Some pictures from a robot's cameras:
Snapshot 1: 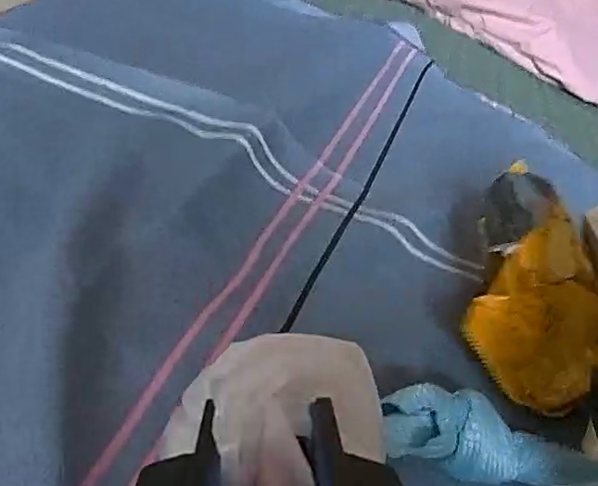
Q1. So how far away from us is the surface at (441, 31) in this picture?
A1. 705 mm

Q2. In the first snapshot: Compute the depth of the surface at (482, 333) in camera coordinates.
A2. 248 mm

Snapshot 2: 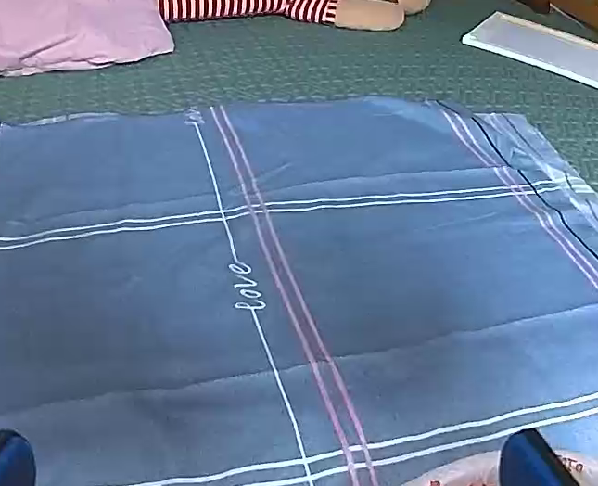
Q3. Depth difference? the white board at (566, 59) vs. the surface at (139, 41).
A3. 225 mm

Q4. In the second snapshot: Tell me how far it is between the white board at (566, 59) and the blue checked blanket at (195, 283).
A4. 1114 mm

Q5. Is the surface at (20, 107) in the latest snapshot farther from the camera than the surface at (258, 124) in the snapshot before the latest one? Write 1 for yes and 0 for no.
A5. 1

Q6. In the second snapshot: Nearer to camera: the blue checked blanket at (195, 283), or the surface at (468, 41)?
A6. The blue checked blanket at (195, 283)

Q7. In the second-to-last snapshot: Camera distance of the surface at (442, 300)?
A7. 310 mm

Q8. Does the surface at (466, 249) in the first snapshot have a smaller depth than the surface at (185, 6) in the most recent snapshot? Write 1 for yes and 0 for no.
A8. 1

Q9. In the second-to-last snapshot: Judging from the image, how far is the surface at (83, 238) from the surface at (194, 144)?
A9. 101 mm

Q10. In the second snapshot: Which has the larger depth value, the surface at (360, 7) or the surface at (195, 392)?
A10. The surface at (360, 7)

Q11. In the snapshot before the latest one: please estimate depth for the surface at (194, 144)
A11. 326 mm

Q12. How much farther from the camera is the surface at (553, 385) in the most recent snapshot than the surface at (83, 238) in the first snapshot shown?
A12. 203 mm

